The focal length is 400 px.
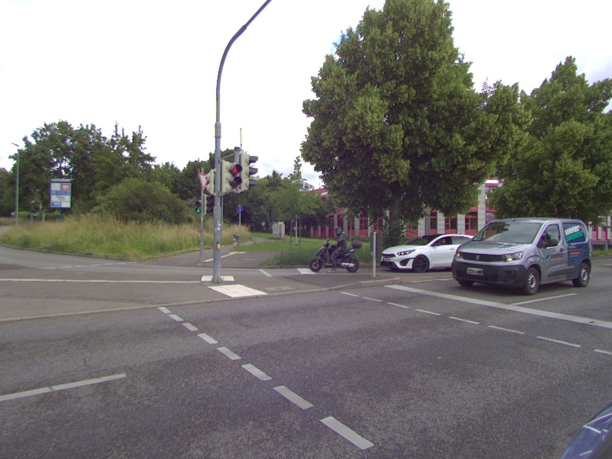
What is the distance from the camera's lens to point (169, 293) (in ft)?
27.3

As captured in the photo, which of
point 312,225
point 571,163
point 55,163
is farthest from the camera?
point 312,225

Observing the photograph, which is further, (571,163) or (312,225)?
(312,225)

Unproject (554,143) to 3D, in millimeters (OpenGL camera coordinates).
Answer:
(14655, 4919, -24742)

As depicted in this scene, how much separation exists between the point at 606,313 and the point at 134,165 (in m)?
33.9

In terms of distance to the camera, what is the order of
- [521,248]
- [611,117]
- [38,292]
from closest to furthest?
[38,292]
[521,248]
[611,117]

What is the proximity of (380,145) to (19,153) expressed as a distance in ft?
117

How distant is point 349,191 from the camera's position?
1915 centimetres

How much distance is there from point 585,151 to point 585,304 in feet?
70.1

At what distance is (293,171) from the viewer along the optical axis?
2826cm

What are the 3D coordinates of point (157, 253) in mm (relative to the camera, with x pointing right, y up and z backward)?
(-7615, -1196, -19865)

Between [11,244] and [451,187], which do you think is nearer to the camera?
[451,187]

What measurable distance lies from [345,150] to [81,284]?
12772 millimetres

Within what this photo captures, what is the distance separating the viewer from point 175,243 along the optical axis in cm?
2290

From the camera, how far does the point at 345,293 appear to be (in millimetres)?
8958

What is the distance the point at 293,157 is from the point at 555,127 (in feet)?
55.7

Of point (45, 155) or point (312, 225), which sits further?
point (312, 225)

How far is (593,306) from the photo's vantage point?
8.04 meters

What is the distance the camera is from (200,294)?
8299mm

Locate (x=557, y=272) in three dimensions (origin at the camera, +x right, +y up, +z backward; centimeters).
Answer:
(604, -100, -1005)

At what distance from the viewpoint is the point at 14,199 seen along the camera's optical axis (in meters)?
38.2

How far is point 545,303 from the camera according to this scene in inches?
327

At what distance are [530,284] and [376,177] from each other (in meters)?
10.4
